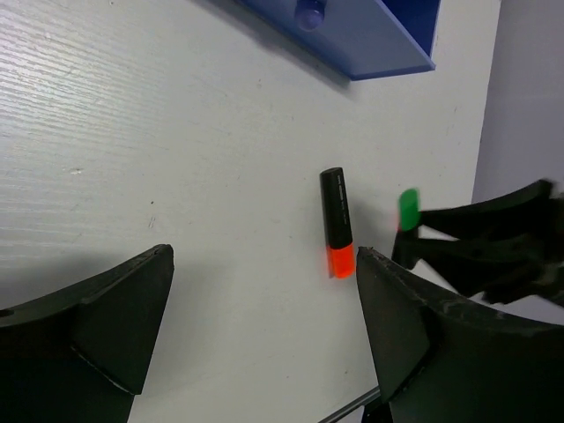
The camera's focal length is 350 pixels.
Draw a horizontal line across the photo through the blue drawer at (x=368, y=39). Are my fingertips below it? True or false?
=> True.
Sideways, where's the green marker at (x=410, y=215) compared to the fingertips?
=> 13 cm to the right.
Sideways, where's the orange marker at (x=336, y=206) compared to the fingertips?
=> 6 cm to the right.
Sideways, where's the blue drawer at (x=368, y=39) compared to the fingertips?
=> 7 cm to the right.
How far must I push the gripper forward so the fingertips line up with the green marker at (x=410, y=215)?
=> 13 cm.
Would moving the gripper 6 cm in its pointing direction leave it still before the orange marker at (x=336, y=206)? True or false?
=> True.
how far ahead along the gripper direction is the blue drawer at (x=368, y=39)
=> 17 cm.
